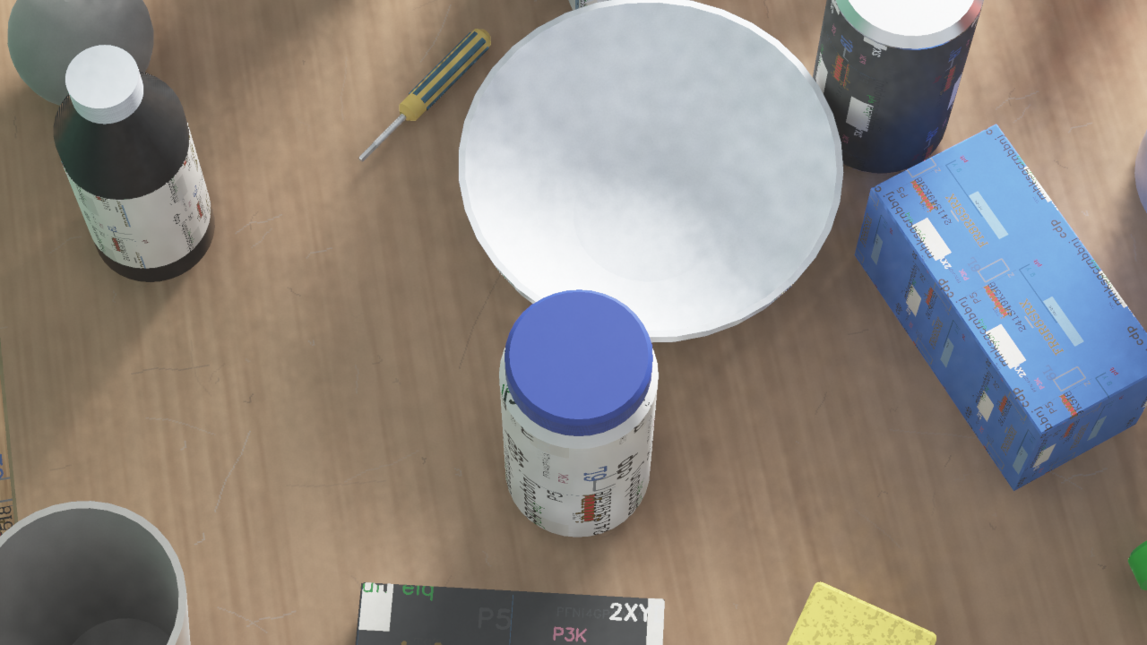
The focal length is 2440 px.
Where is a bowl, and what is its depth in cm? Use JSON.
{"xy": [652, 164], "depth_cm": 113.8}
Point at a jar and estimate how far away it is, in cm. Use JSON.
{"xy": [578, 412], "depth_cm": 94.9}
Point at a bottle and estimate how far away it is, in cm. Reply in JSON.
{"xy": [133, 167], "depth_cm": 102.5}
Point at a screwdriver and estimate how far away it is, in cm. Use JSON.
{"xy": [437, 81], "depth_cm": 114.8}
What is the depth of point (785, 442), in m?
1.08
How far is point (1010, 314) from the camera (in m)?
1.04
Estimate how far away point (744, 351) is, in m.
1.10
